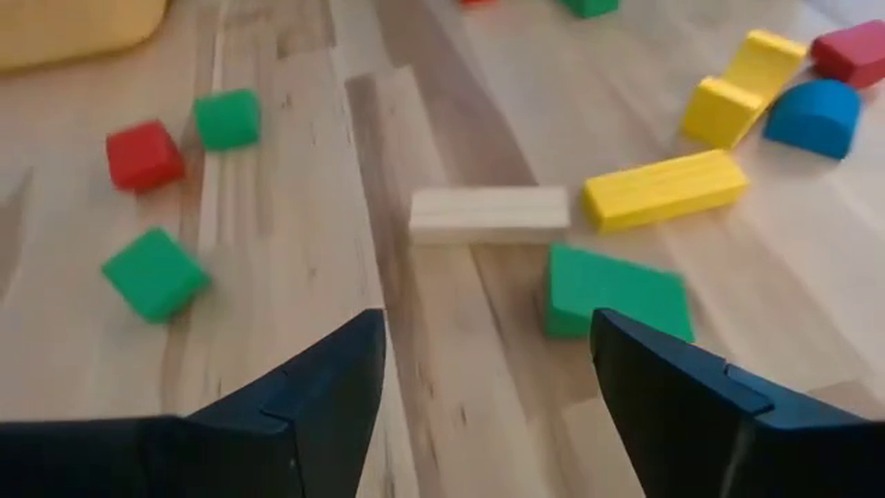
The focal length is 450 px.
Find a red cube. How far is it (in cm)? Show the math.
Location: (143, 154)
Edge pixels: (131, 127), (154, 188)
Size in the image = √((154 - 131)² + (188 - 127)²) = 65 px
True size ≈ 3.5 cm
Distance from the camera = focal length · true size / size in the image = 450 · 3.5 / 65 = 24.2 cm
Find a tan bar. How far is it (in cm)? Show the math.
Location: (487, 215)
Edge pixels: (409, 217), (571, 214)
Size in the image = √((571 - 409)² + (217 - 214)²) = 162 px
True size ≈ 7.3 cm
Distance from the camera = focal length · true size / size in the image = 450 · 7.3 / 162 = 20.3 cm
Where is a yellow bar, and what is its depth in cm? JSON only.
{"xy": [664, 187], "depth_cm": 20.6}
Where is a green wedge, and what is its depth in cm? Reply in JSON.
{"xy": [613, 292], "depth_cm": 17.7}
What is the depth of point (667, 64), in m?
0.276
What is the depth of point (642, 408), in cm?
8.3
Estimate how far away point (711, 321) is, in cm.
18.5
